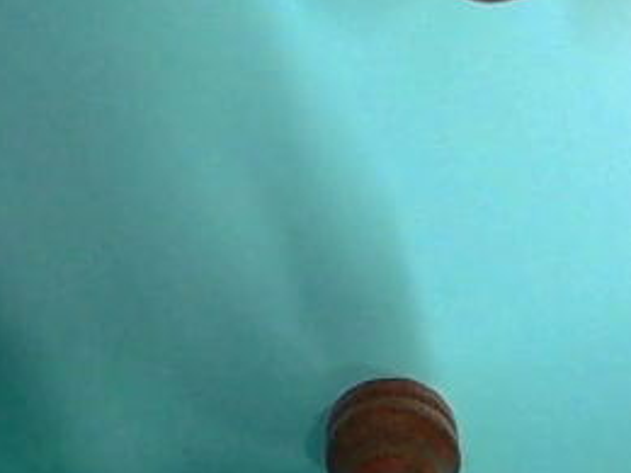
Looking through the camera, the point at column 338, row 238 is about 12.2 cm away.
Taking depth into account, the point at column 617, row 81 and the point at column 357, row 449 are 5.2 cm apart.
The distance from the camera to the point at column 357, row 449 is 12.5 cm.
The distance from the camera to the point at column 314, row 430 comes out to 13.4 cm.
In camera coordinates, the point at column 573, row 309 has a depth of 12.5 cm.
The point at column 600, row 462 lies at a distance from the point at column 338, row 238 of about 4.7 cm.
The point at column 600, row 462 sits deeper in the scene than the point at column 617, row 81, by 2.4 cm.
